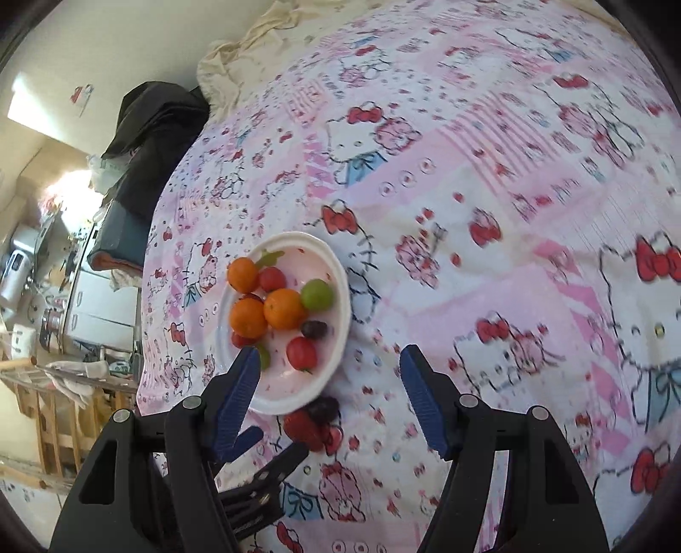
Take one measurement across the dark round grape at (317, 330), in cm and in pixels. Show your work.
True span ~ 2.6 cm
Edge pixels: (300, 330), (327, 330)
Span in the image = 327 - 300 = 27 px
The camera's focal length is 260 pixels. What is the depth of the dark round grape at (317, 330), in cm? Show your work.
Distance = focal length * true span / span in the image = 260 * 2.6 / 27 = 25.0 cm
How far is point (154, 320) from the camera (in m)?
0.427
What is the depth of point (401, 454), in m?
0.163
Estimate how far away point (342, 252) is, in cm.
25.6
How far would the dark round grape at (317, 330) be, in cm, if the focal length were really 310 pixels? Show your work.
Distance = focal length * true span / span in the image = 310 * 2.6 / 27 = 29.9 cm
